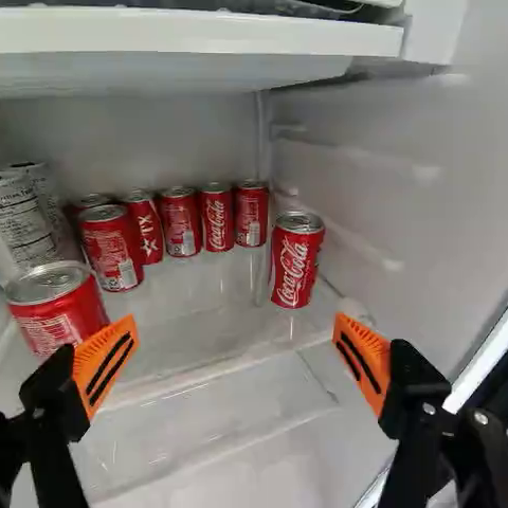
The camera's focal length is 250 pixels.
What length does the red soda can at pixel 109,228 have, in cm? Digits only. 11.0
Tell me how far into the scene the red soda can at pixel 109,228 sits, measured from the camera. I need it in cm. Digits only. 29.1
